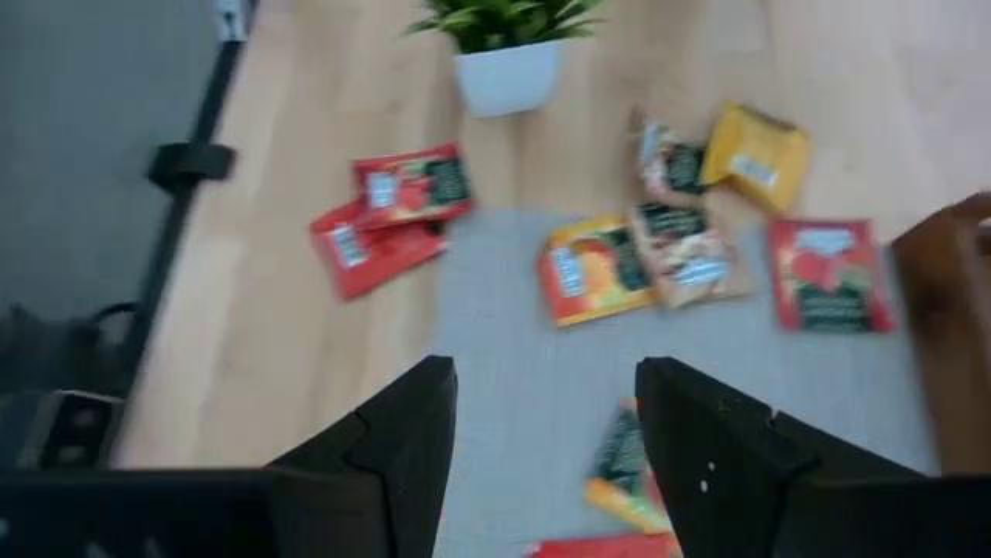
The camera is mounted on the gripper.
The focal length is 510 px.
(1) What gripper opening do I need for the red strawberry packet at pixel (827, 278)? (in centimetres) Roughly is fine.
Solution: 7 cm
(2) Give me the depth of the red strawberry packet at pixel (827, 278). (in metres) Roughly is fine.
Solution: 0.31 m
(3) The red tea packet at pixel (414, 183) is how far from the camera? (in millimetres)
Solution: 338 mm
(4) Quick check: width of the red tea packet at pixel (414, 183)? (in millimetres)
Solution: 70 mm
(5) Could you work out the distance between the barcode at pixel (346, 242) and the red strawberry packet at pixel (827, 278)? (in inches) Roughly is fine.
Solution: 12 in
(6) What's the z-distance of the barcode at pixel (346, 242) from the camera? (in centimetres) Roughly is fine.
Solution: 33 cm
